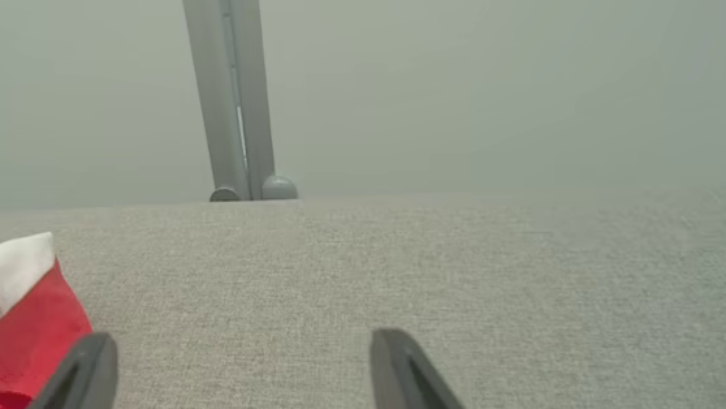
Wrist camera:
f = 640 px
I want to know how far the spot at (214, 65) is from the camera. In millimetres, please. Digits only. 613
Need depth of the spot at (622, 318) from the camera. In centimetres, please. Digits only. 28.0
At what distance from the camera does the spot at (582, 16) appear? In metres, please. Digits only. 0.593
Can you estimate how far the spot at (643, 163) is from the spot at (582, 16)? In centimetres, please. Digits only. 14.9
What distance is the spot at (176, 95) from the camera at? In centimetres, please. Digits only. 62.7
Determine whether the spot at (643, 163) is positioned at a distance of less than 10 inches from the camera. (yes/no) no
